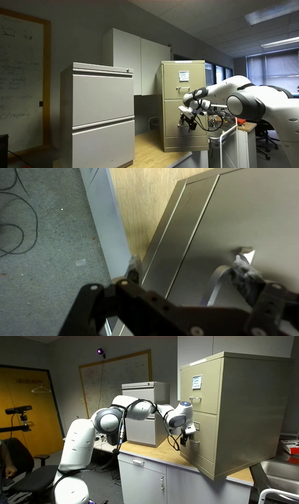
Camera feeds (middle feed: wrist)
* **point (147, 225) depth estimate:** 41 cm.
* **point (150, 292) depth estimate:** 10 cm.
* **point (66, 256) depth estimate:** 115 cm.
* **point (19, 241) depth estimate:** 102 cm.
